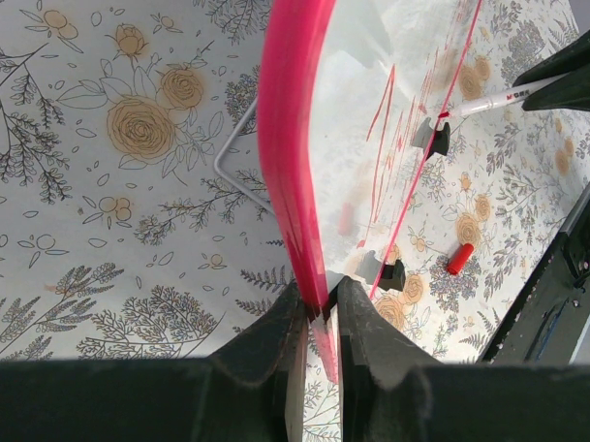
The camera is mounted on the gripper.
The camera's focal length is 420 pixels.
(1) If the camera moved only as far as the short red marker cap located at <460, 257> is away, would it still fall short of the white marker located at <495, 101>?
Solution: no
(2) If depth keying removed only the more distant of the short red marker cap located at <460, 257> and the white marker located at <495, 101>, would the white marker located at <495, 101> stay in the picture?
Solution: yes
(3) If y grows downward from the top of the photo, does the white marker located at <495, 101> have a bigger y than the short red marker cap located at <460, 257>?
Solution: no
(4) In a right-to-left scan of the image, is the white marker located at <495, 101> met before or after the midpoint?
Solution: before
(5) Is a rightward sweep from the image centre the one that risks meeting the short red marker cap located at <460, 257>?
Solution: yes
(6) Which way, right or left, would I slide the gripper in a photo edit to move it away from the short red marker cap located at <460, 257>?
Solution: left
